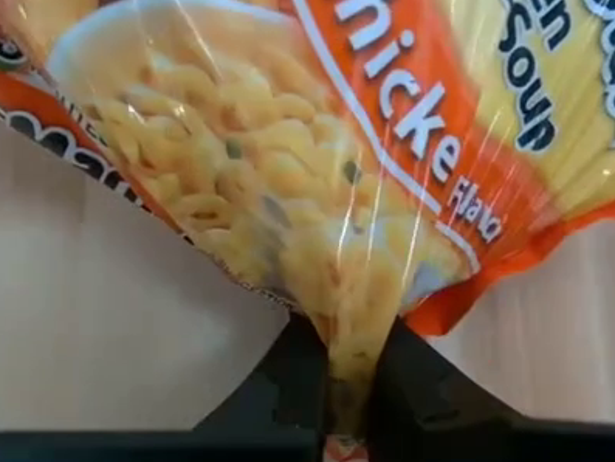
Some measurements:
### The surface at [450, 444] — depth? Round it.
Approximately 2 inches.

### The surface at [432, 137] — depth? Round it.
Approximately 4 inches.

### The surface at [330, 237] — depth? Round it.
Approximately 3 inches.

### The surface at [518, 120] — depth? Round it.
Approximately 4 inches.

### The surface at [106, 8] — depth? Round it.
Approximately 3 inches.

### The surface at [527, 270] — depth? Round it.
Approximately 4 inches.

